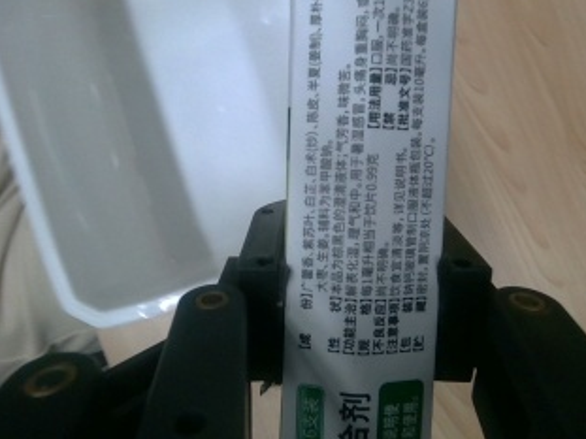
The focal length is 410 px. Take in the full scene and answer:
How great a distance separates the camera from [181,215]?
313 mm

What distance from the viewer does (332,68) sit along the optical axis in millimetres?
76

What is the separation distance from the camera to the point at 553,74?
32.1cm

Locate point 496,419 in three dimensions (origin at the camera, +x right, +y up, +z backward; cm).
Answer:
(3.4, -3.4, -6.8)

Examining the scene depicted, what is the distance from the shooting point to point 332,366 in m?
0.080

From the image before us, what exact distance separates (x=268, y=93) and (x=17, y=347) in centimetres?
30.9

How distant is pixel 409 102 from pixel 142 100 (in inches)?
11.01

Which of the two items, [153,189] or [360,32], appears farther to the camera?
[153,189]

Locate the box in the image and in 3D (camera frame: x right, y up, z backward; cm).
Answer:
(368, 132), at (1.4, 1.6, -7.7)

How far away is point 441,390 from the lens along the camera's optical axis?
0.318 m

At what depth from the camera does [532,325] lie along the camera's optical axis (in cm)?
6.8

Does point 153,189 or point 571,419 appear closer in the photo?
point 571,419

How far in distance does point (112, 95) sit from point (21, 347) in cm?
23.7

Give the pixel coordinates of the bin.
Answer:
[95,132]

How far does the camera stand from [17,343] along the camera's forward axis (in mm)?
362

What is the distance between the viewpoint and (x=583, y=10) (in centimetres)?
32.1

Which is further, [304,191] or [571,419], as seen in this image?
[304,191]

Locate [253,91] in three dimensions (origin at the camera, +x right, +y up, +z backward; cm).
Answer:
(-3.0, 9.9, -31.6)

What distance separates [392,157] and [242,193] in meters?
0.244
